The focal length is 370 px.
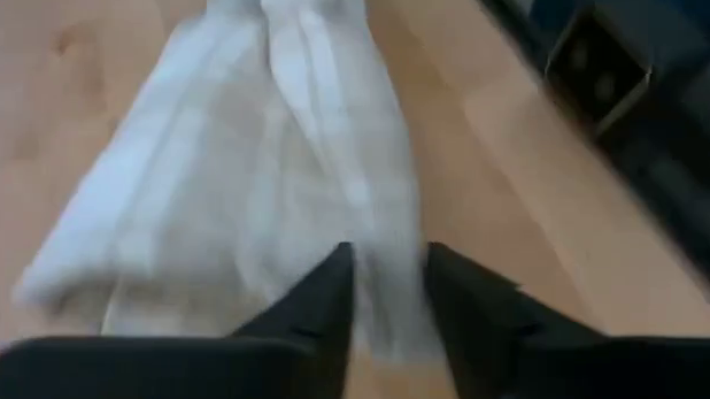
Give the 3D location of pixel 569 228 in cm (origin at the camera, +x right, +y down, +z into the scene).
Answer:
(10.2, 1.4, 17.6)

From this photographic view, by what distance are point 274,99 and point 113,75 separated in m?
0.155

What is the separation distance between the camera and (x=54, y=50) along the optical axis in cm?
27.3

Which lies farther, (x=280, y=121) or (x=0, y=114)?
(x=0, y=114)

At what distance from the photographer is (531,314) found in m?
0.064

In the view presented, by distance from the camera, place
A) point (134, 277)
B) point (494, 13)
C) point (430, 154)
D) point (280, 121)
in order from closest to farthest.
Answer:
point (134, 277)
point (280, 121)
point (430, 154)
point (494, 13)

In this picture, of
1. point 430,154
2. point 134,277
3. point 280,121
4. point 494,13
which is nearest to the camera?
point 134,277

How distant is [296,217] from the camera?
15.4cm

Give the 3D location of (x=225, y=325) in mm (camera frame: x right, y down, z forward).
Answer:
(-55, 54, 157)

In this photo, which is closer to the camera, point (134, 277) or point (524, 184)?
point (134, 277)

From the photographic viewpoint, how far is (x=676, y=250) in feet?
0.541

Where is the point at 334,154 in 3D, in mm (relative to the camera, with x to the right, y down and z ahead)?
(-8, -18, 148)

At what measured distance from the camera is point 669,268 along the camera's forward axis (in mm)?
163

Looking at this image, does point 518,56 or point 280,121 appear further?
point 518,56

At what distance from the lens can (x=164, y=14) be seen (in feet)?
0.900

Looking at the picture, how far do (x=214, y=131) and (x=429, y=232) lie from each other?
4.31 inches

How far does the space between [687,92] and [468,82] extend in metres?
0.099

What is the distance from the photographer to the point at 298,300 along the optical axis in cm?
7.0

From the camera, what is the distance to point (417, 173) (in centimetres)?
19.7

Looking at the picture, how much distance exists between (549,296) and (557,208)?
0.043m

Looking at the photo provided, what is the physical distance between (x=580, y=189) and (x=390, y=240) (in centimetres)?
11.4

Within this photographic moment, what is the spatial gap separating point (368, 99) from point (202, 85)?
7.6 cm

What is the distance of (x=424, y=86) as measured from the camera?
0.218m
